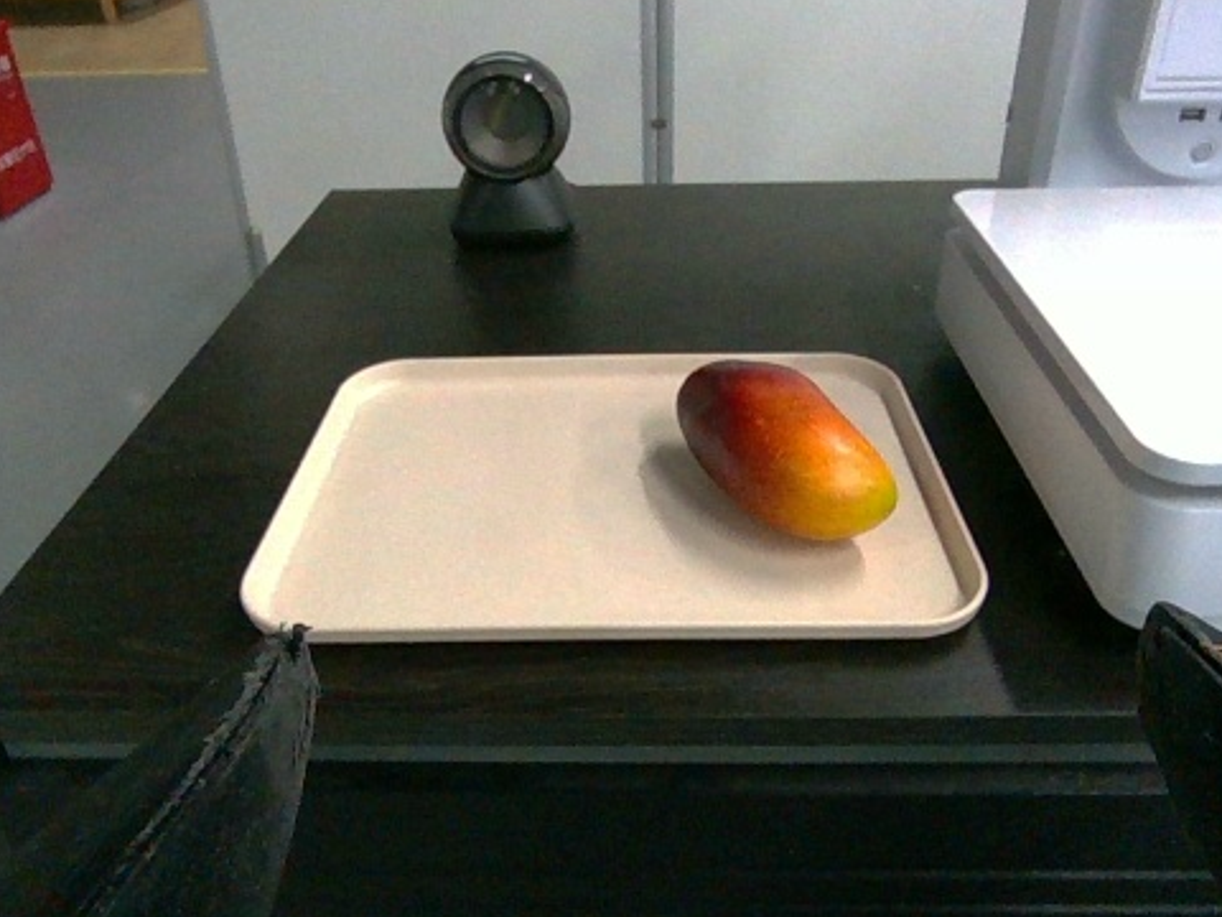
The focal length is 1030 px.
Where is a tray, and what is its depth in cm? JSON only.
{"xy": [479, 500], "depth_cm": 47.9}
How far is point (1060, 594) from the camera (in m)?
0.41
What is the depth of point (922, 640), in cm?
39.3
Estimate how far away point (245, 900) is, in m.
0.07
